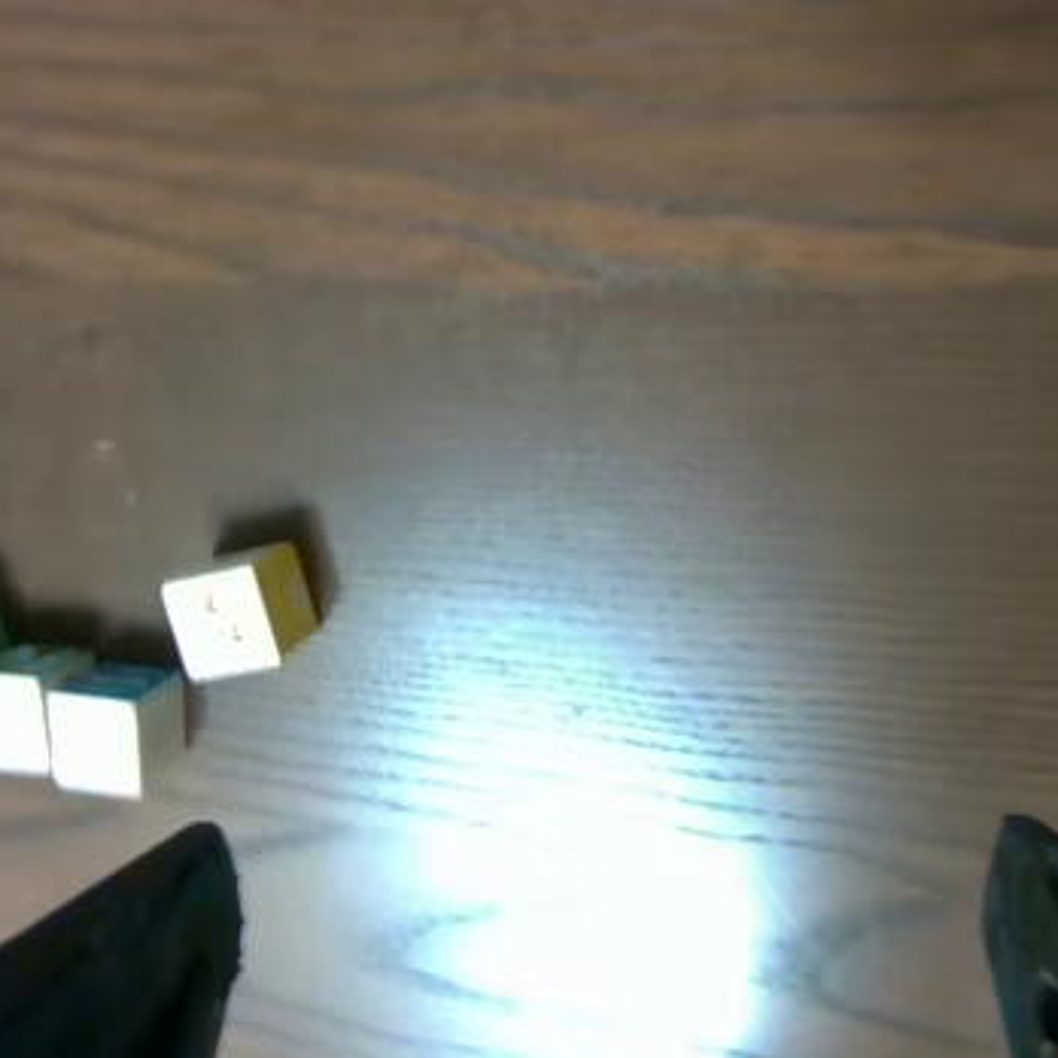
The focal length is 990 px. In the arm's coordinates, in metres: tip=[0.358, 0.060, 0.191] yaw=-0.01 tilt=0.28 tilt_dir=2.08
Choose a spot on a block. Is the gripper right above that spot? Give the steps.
Block: at (241, 609)
Where the gripper would land: (694, 539)
Gap right in the picture ≈ -0.129 m
Gap up in the picture ≈ -0.020 m
Picture right, in the arm's axes = (cos(yaw), sin(yaw)) = (cos(-0.01), sin(-0.01)) = (1.000, -0.010)
Picture up, in the arm's axes = (-sin(yaw), cos(yaw)) = (0.010, 1.000)
Move = gap right × picture right + gap up × picture up = -0.129 × (1.000, -0.010) + (-0.020) × (0.010, 1.000) = (-0.129, -0.019) m
Target = tip + move = (0.358, 0.060) + (-0.129, -0.019) = (0.229, 0.041) m
Length of the move = √((-0.129)² + (-0.019)²) = 0.130 m
Lined up (within 0.02 m)? 0.130 ≥ 0.02, so no
